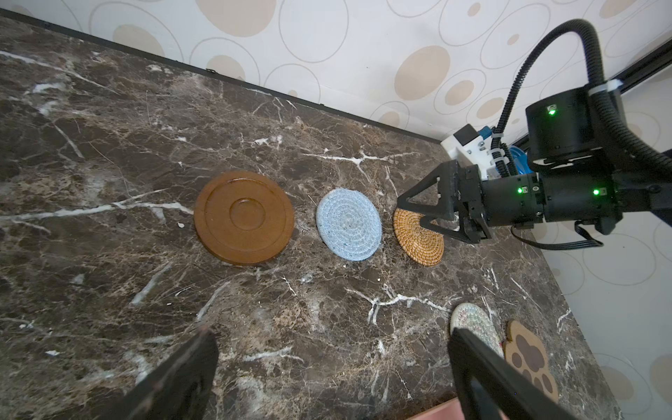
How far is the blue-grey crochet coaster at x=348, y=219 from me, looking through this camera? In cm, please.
The blue-grey crochet coaster at x=348, y=219 sits about 33.8 cm away.
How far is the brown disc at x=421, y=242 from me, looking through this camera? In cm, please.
The brown disc at x=421, y=242 sits about 38.8 cm away.
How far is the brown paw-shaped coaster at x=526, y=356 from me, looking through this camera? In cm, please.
The brown paw-shaped coaster at x=526, y=356 sits about 38.5 cm away.
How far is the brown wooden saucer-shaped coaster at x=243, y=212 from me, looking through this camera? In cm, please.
The brown wooden saucer-shaped coaster at x=243, y=212 sits about 27.4 cm away.
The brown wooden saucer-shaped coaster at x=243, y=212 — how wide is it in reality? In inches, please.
About 4.2 in across.
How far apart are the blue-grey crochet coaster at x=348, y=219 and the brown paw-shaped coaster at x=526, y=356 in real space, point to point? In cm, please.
Somewhere around 36.6 cm.
